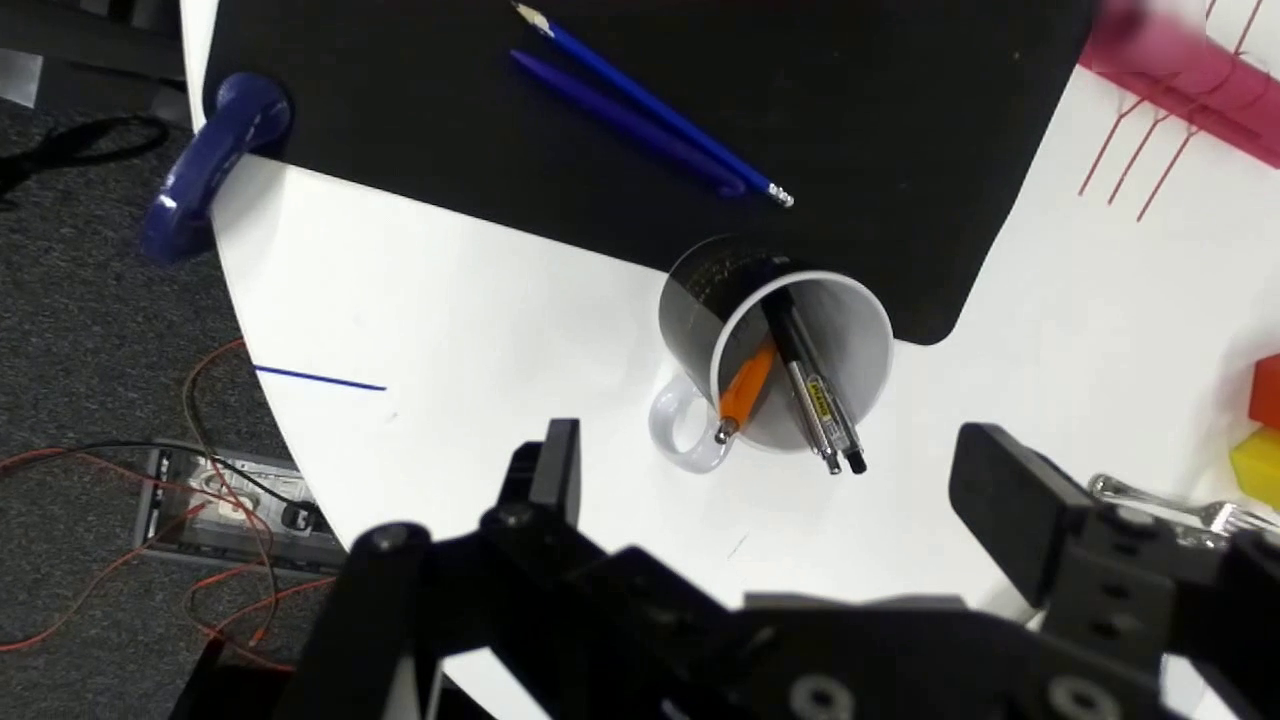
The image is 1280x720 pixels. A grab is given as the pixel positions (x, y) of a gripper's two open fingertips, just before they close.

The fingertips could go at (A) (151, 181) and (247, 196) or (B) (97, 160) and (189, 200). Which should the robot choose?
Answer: A

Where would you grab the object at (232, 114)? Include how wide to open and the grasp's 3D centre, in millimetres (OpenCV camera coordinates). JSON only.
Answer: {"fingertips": [[167, 148], [252, 194]], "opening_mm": 38, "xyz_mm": [-191, -85, 312]}

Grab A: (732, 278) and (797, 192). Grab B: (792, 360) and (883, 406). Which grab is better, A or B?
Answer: B

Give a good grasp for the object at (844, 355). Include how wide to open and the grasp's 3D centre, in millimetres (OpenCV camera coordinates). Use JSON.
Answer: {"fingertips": [[658, 426], [752, 339]], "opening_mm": 58, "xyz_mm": [34, 11, 312]}

